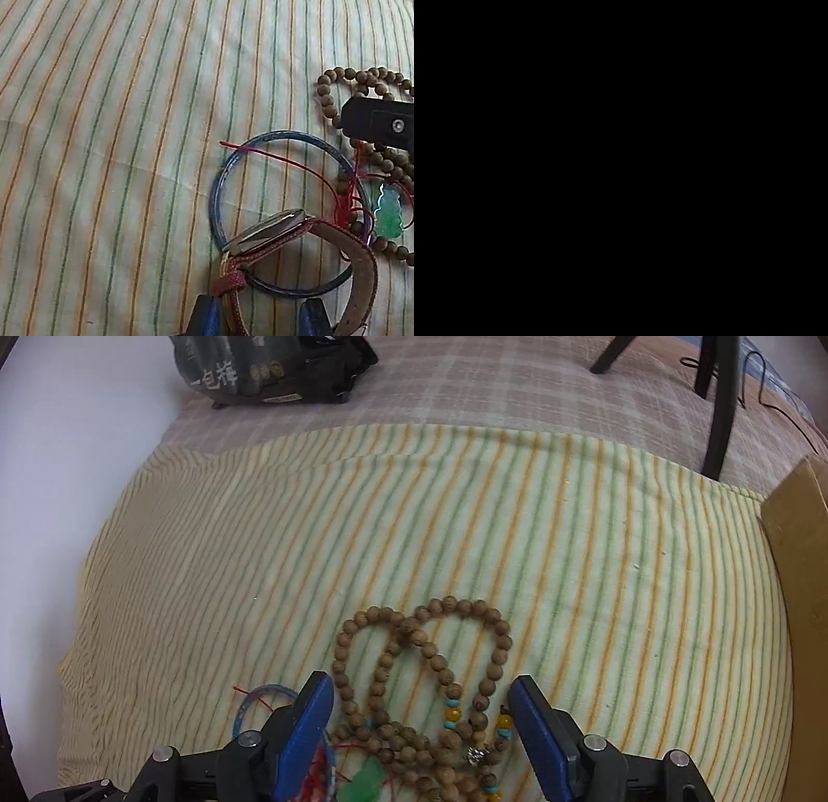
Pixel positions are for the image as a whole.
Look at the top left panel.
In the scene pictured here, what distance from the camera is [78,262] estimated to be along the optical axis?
12.7 centimetres

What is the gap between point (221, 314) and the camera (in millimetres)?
130

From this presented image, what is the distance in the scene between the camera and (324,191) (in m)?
0.163

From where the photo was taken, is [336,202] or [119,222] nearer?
[119,222]

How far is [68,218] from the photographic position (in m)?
0.132

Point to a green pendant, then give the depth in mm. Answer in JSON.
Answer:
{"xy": [388, 214], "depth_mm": 163}

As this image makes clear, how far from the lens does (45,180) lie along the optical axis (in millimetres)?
135

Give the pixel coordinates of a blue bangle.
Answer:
(220, 187)

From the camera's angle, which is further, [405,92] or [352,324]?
[405,92]

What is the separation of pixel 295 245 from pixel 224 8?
0.418 feet

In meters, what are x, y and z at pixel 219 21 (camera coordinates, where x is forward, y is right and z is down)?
(0.187, 0.005, -0.076)

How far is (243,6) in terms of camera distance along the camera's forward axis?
0.196 metres

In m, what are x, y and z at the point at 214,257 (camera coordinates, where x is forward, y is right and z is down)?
(0.140, 0.003, 0.033)

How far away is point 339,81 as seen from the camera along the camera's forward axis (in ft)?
0.635

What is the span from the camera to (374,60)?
0.684ft

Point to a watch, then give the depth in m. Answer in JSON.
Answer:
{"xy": [267, 232], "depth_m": 0.129}

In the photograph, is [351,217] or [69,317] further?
[351,217]

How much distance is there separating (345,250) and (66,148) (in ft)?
0.376

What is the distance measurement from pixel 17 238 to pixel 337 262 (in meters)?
0.128

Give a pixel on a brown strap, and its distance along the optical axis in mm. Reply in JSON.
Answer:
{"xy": [248, 335], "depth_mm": 120}

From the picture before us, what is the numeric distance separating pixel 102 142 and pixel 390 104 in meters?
0.116

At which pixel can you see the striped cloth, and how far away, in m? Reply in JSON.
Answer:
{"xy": [6, 130], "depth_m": 0.138}
